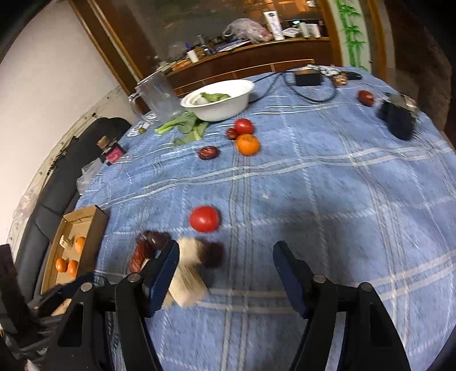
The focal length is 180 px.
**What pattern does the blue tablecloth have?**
The blue tablecloth has rows of pale, broken stripes across it.

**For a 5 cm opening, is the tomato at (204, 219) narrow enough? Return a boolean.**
true

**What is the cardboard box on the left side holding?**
The cardboard box is holding small orange, round items that look like tomatoes.

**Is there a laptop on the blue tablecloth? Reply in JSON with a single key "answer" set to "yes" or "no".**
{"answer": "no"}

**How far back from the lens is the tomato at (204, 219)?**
about 17.7 cm

